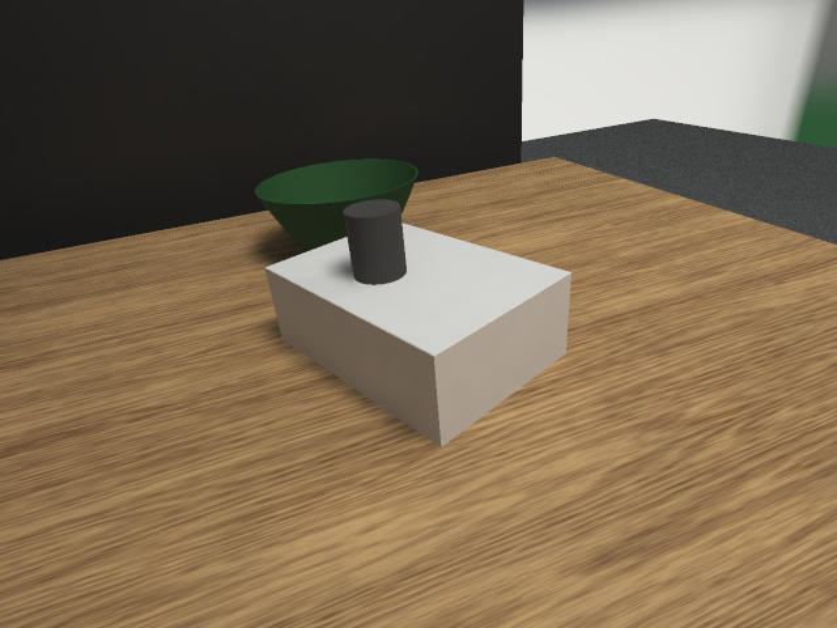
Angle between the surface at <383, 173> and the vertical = 26 deg
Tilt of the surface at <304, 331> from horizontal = 90 deg
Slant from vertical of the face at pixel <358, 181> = 27 deg
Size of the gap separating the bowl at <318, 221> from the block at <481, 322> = 3.9 cm
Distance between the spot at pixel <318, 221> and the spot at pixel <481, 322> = 23.7 cm
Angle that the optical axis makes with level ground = 29 deg
